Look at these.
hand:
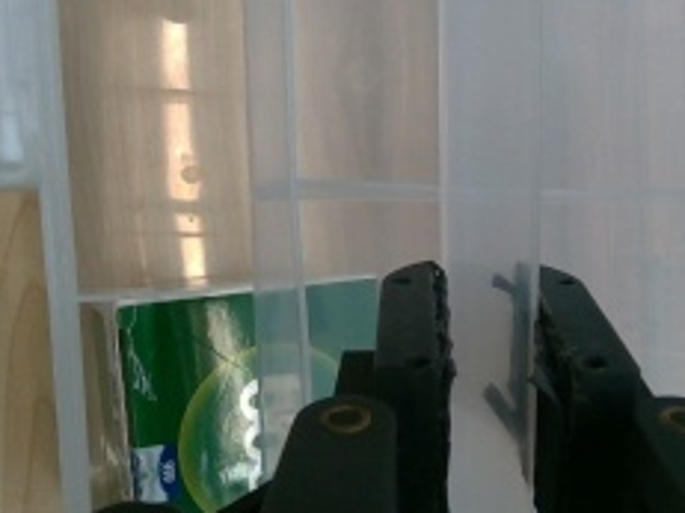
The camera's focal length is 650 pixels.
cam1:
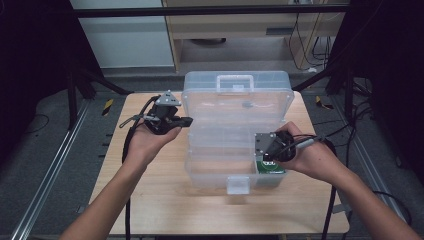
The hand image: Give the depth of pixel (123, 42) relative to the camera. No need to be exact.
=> 25 cm
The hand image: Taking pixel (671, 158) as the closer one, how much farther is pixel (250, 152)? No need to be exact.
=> 7 cm
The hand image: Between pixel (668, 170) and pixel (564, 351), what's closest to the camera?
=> pixel (564, 351)
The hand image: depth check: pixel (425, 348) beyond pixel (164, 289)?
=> no
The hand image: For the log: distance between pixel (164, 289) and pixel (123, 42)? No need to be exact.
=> 9 cm
